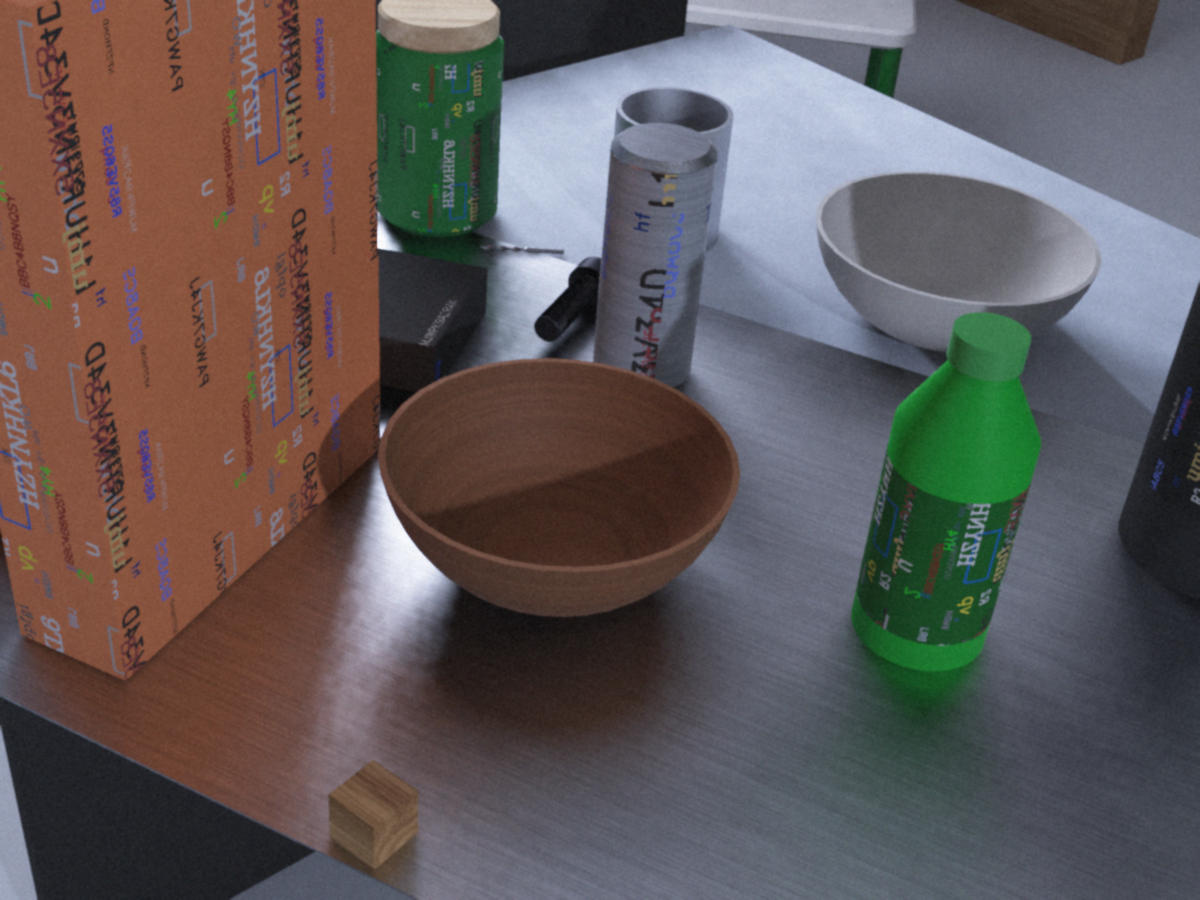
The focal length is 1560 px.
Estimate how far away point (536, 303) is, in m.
0.897
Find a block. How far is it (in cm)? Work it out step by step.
Pixel: (373, 814)
Endpoints: (339, 842), (407, 784)
Span in pixels = sqrt((407 - 339)^2 + (842 - 784)^2) = 89 px
True span ≈ 3.3 cm
Distance from the camera = focal length * true span / span in pixels = 1560 * 3.3 / 89 = 57.8 cm
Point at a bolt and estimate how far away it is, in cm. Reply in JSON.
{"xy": [571, 300], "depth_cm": 86.6}
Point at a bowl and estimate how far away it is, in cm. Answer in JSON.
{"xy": [951, 253], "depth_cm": 95.3}
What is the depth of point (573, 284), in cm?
87.9
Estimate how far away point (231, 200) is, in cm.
59.2
